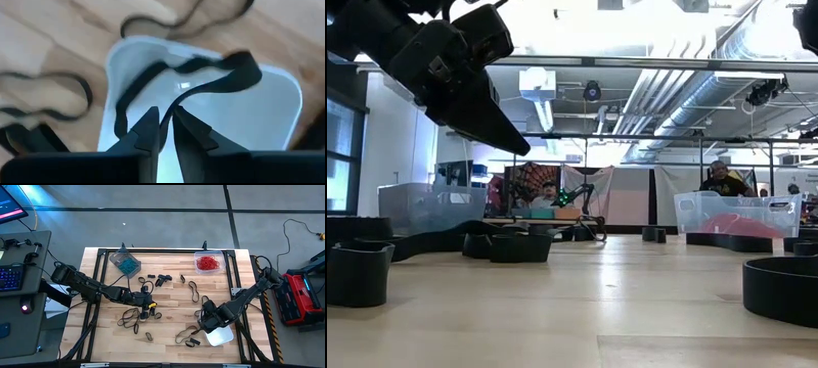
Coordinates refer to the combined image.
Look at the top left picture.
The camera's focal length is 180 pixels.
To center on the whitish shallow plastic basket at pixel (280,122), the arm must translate right.
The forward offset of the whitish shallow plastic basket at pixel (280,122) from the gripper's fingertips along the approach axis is 0.086 meters.
